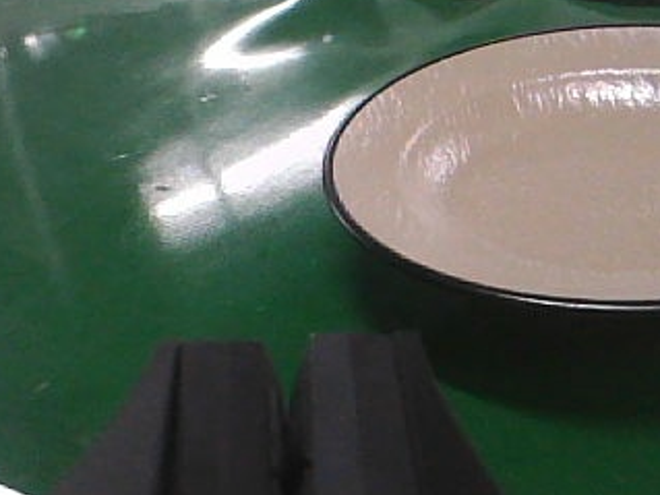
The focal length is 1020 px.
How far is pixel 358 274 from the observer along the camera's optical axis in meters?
0.418

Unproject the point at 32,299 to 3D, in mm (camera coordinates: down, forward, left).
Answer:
(22, 440, 129)

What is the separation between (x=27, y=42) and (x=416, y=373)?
2.275 feet

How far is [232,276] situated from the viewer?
430 millimetres

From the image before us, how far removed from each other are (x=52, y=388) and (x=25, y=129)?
0.263 m

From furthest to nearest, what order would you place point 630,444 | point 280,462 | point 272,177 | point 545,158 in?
point 272,177 > point 545,158 > point 630,444 > point 280,462

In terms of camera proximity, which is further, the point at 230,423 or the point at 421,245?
the point at 421,245

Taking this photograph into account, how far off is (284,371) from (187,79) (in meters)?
0.309

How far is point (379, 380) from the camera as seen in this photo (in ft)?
0.350

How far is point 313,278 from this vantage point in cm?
41.9

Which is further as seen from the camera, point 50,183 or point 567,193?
point 50,183

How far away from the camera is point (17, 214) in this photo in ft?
1.673

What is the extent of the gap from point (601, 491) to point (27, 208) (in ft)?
1.052

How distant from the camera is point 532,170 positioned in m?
0.424

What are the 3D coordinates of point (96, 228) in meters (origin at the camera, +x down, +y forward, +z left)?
(-0.009, 0.484, 0.111)

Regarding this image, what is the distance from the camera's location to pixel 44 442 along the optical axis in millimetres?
360

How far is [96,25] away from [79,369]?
16.81 inches

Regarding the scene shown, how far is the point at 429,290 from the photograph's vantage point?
402 mm

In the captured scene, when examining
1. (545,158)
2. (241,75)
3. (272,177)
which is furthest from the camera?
(241,75)

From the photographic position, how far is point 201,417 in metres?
0.102

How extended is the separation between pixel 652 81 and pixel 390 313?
6.71 inches

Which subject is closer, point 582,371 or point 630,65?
point 582,371

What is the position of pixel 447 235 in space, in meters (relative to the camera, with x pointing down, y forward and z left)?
(-0.005, 0.385, -0.044)
